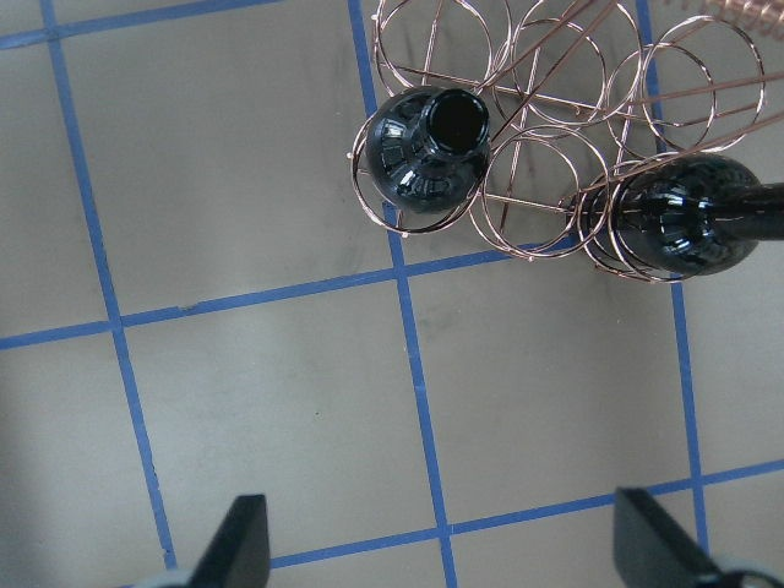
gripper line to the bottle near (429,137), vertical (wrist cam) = Up: 11.2 centimeters
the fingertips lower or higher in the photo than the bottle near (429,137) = Lower
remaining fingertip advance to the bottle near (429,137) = 7.9 centimeters
